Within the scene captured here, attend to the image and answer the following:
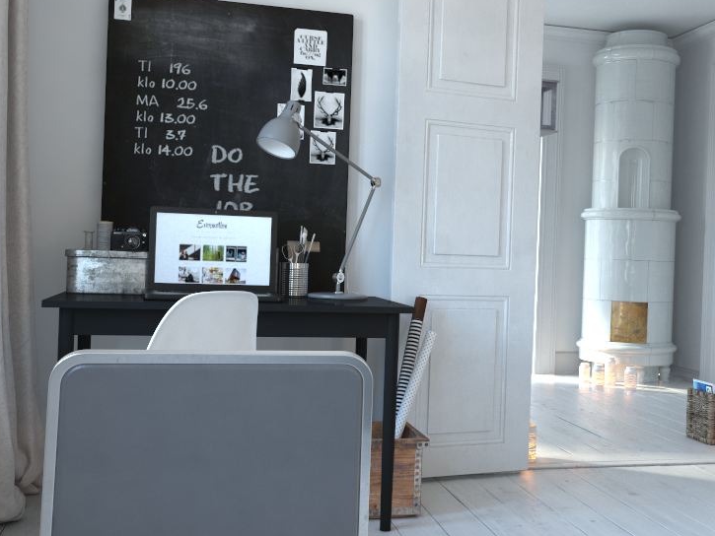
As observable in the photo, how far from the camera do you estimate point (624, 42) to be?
6643mm

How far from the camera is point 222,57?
348 centimetres

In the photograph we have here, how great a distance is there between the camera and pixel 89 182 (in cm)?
345

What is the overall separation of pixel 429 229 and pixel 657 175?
12.1 feet

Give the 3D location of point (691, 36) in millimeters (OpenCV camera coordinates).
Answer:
(2688, -1861, 6850)

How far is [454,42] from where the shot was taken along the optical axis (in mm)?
3571

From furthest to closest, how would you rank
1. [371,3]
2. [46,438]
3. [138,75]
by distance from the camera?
[371,3] → [138,75] → [46,438]

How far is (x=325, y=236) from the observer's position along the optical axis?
357 centimetres

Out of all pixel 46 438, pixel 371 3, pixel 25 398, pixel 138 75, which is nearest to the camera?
pixel 46 438

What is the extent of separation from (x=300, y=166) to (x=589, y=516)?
175 centimetres

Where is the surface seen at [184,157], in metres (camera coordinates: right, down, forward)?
(-0.67, -0.43, 3.46)

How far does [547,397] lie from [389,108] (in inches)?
114

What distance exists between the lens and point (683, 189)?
705 centimetres

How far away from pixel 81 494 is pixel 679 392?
5.72 m

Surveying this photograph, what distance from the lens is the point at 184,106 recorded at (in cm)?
346

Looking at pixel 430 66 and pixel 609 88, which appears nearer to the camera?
pixel 430 66

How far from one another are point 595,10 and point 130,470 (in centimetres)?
605

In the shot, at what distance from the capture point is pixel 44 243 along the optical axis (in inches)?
135

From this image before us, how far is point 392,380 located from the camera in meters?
2.94

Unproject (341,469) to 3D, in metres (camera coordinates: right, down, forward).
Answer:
(-0.02, 0.29, 1.25)

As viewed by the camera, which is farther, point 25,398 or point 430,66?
point 430,66

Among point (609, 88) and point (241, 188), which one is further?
point (609, 88)

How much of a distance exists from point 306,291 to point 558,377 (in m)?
3.99
